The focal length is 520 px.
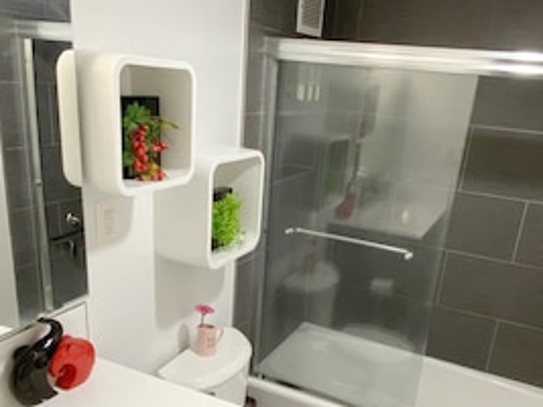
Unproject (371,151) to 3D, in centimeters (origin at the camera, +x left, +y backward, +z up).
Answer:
(-45, -232, 21)

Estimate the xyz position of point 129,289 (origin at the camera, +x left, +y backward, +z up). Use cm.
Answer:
(43, -156, -27)

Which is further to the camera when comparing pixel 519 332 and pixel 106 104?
pixel 519 332

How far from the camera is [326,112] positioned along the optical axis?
2.25 meters

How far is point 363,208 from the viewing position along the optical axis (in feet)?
7.84

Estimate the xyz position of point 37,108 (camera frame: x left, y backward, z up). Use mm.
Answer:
(516, -1215, 198)

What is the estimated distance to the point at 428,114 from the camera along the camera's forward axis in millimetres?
2179

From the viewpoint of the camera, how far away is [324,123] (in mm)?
2271

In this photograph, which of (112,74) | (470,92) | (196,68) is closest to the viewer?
(112,74)

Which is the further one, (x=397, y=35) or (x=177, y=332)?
(x=397, y=35)

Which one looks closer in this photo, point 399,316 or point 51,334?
point 51,334

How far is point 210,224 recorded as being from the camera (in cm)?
161

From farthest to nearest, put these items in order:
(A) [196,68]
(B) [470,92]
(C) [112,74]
(B) [470,92], (A) [196,68], (C) [112,74]

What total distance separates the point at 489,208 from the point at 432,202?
1.05 feet

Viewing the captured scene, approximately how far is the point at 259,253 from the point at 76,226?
101 centimetres

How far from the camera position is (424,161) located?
7.41 feet

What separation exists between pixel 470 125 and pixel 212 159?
128cm

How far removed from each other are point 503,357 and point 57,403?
2070 mm

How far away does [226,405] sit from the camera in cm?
123

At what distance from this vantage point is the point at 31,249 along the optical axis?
1.24 m

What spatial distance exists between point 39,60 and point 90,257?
502 mm

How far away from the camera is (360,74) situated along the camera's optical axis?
2128mm

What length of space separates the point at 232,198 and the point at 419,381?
4.58 feet
